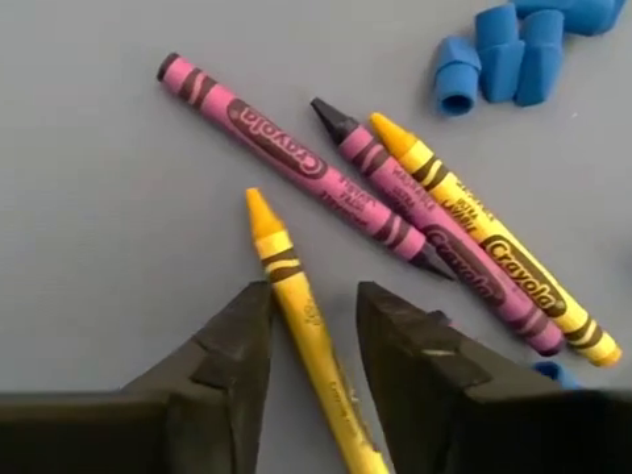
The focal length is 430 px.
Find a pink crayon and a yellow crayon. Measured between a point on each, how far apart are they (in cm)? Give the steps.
Pink crayon: pixel (190, 83), depth ≈ 10.3 cm
Yellow crayon: pixel (593, 342), depth ≈ 11.1 cm
Difference in the image plane ≈ 12.3 cm
Depth difference = 11.1 − 10.3 = 0.8 cm
Distance = √(difference in the image plane² + depth difference²) = √(12.3² + 0.8²) = 12.3 cm
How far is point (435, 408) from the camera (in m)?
0.067
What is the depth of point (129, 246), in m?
0.103
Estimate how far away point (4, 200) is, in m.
0.100
